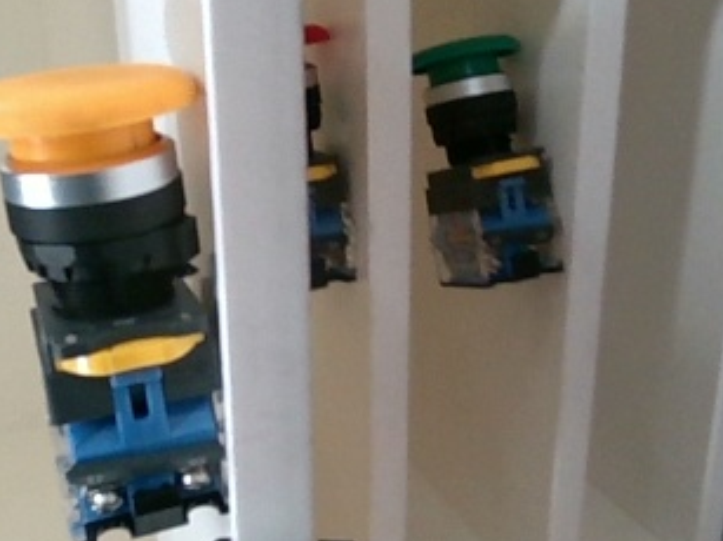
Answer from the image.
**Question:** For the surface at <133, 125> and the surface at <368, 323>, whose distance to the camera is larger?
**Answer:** the surface at <368, 323>

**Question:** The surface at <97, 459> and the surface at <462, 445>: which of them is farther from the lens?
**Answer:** the surface at <462, 445>

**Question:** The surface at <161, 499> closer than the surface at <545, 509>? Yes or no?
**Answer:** yes

